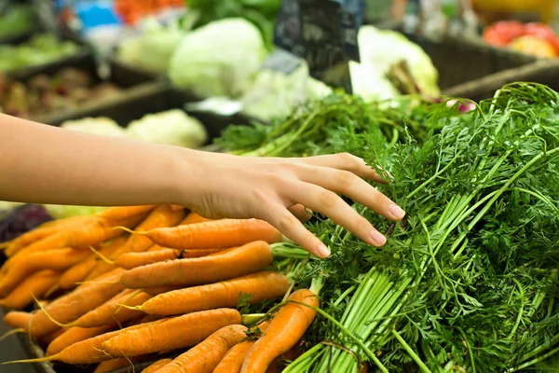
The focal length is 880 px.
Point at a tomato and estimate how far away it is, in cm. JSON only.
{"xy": [534, 47], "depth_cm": 156.4}
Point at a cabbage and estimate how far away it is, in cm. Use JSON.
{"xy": [218, 59], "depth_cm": 156.5}
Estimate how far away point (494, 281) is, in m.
0.93
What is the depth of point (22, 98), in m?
1.73
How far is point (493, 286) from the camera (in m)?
0.93
